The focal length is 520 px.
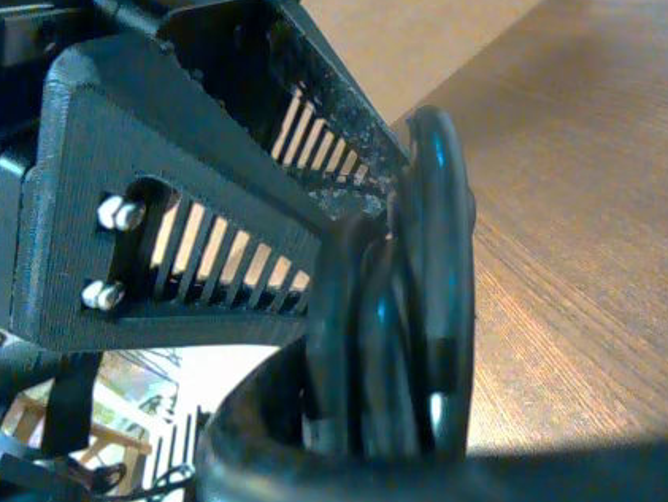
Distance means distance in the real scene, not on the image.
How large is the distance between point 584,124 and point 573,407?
303 mm

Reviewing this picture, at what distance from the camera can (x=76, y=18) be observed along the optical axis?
0.350 feet

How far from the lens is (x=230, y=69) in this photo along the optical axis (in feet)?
0.505

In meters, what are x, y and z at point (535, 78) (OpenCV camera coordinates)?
(0.247, -0.211, 0.610)

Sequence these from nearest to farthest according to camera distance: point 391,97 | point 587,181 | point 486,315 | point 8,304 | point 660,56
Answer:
point 8,304 < point 486,315 < point 587,181 < point 660,56 < point 391,97

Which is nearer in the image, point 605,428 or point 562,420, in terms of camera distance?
point 605,428

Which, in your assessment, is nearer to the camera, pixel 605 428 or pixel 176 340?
pixel 176 340

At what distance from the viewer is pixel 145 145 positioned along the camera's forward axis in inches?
3.42

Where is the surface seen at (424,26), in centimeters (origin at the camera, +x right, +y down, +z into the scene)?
(13.6, -33.5, 76.4)

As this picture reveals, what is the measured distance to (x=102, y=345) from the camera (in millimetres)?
111

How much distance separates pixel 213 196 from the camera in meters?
0.092

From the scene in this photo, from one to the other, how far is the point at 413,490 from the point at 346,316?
38mm

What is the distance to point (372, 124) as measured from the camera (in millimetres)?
155

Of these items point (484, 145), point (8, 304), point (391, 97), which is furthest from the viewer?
point (391, 97)

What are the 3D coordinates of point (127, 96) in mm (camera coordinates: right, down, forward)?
(-32, -24, 85)

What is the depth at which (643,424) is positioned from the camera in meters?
0.250

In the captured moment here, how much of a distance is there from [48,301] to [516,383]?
0.289 metres

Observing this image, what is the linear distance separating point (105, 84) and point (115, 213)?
2.2cm

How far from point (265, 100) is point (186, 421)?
0.462 meters

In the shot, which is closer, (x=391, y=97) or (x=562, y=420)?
(x=562, y=420)

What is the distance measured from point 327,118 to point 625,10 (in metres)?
0.602

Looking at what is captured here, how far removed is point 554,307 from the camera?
345 mm

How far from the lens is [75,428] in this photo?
171.0 cm
